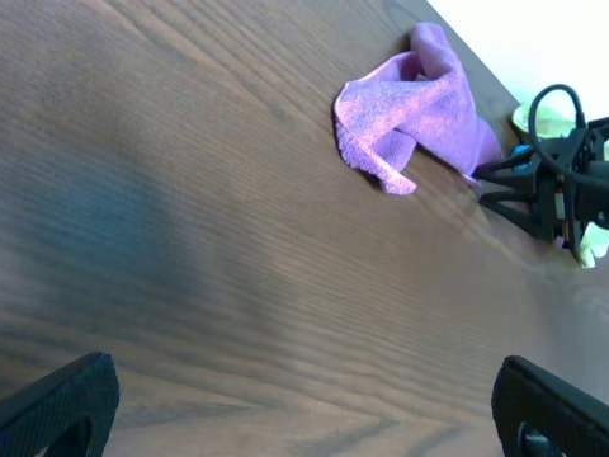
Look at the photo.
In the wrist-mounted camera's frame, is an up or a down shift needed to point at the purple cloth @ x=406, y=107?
Up.
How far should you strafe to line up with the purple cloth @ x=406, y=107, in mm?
Right 84mm.
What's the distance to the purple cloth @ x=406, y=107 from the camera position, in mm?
329mm.
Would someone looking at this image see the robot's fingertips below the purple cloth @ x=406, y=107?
Yes.
